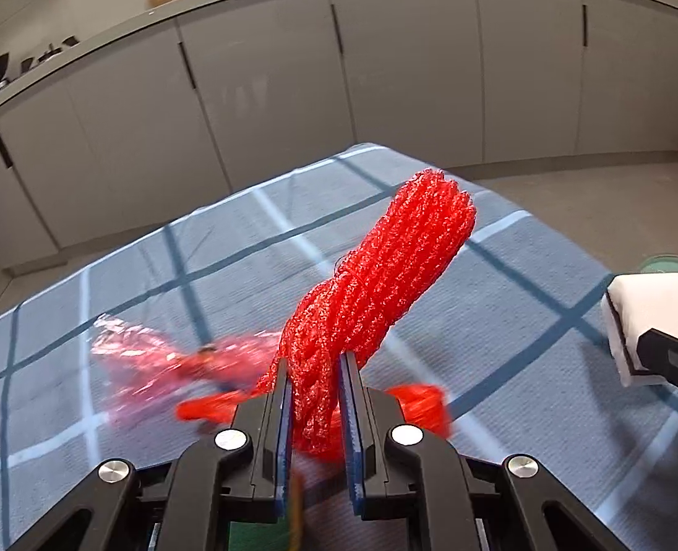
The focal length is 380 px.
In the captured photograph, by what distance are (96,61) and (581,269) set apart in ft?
4.110

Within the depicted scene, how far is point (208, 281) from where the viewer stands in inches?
12.04

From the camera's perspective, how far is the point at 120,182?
112.4cm

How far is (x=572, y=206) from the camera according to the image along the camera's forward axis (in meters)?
1.095

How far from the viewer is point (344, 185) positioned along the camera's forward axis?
0.390 m

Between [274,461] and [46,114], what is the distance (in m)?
1.393

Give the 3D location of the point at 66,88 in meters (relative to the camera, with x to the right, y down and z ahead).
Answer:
(-0.849, -0.594, 0.871)

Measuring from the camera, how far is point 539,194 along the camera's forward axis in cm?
116.4

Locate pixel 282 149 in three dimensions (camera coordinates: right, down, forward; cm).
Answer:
(-17.1, -38.9, 112.6)

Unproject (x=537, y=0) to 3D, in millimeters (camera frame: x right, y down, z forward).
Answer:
(622, -823, 819)

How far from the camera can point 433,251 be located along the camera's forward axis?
13.1 centimetres

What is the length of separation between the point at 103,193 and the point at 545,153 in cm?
158.7

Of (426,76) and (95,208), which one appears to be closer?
(426,76)

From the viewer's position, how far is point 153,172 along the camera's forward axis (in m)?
1.123

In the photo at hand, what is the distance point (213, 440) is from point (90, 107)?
50.14 inches

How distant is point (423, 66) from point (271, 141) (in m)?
0.515

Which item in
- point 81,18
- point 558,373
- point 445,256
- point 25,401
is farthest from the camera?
point 81,18

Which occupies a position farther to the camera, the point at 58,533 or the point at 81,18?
the point at 81,18

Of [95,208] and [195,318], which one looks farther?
[95,208]

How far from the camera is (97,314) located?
0.292 m

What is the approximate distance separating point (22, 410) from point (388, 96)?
1116 mm

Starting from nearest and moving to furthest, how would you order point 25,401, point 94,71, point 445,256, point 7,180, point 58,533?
point 58,533, point 445,256, point 25,401, point 94,71, point 7,180

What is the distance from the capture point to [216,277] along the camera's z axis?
0.309m
